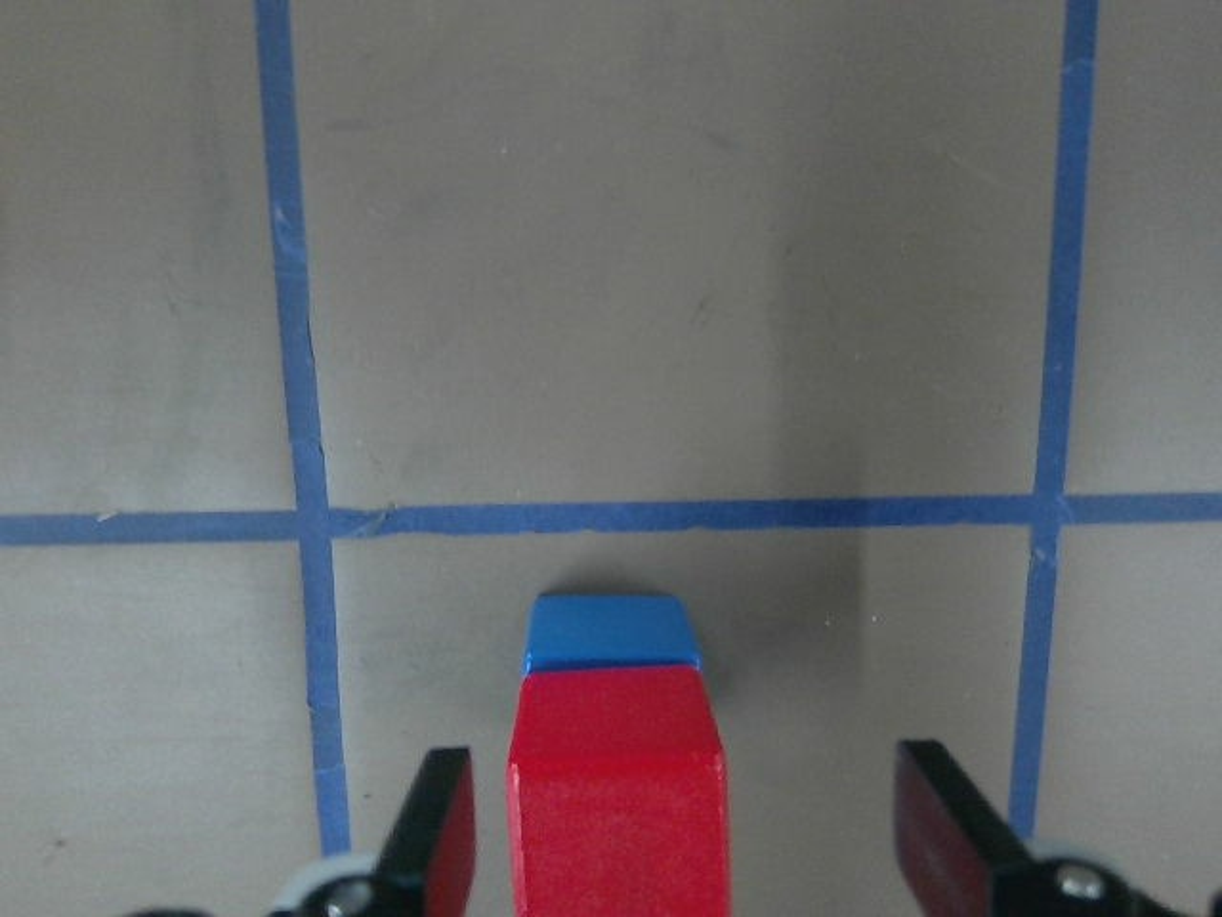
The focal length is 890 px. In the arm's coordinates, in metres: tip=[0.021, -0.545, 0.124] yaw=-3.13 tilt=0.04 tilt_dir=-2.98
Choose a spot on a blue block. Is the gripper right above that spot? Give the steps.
Blue block: at (579, 631)
Going straight down, the gripper lands at: (645, 625)
Error right in the picture: about -0.019 m
Error up in the picture: about -0.003 m
Picture right, in the arm's axes = (cos(yaw), sin(yaw)) = (cos(-3.13), sin(-3.13)) = (-1.000, -0.012)
Picture up, in the arm's axes = (-sin(yaw), cos(yaw)) = (0.012, -1.000)
Move = error right * picture right + error up * picture up = -0.019 * (-1.000, -0.012) + (-0.003) * (0.012, -1.000) = (0.019, 0.003) m
Goal = tip + move = (0.021, -0.545) + (0.019, 0.003) = (0.040, -0.542) m
Distance to move = sqrt(0.019^2 + 0.003^2) = 0.019 m
Lined up (within 0.02 m)? 0.019 < 0.02, so yes
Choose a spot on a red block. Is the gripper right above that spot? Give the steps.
Red block: at (617, 759)
Going straight down, the gripper lands at: (645, 625)
Error right in the picture: about -0.010 m
Error up in the picture: about -0.013 m
Picture right, in the arm's axes = (cos(yaw), sin(yaw)) = (cos(-3.13), sin(-3.13)) = (-1.000, -0.012)
Picture up, in the arm's axes = (-sin(yaw), cos(yaw)) = (0.012, -1.000)
Move = error right * picture right + error up * picture up = -0.010 * (-1.000, -0.012) + (-0.013) * (0.012, -1.000) = (0.010, 0.013) m
Goal = tip + move = (0.021, -0.545) + (0.010, 0.013) = (0.031, -0.532) m
Distance to move = sqrt(0.010^2 + 0.013^2) = 0.016 m
Lined up (within 0.02 m)? 0.016 < 0.02, so yes
